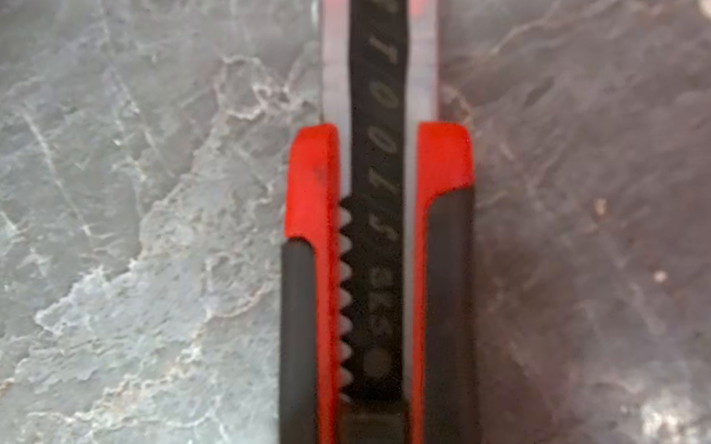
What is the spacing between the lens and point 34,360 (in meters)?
0.114

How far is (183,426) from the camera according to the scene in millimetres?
107

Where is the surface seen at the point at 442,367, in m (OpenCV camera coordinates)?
(0.014, 0.021, 0.080)

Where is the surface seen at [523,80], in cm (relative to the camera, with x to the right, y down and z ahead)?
(2.8, -2.2, 8.6)

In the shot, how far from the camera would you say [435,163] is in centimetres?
8.1

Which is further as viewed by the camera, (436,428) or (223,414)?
(223,414)

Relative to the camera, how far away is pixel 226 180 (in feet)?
0.327

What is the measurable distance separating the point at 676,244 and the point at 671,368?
0.020 m

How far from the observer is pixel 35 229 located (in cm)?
11.0

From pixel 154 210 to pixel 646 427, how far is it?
0.097 meters

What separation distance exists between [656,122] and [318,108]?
0.182 ft

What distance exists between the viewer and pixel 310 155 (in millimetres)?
85

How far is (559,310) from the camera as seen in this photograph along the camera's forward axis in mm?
89

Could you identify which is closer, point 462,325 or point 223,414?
point 462,325

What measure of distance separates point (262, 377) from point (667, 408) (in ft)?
0.238

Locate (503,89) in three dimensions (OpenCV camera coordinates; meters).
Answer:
(0.025, -0.020, 0.087)

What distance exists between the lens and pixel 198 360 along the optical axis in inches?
4.12

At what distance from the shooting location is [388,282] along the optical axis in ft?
0.279

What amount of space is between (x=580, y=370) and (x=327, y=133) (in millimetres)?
57

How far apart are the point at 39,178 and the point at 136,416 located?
50 mm
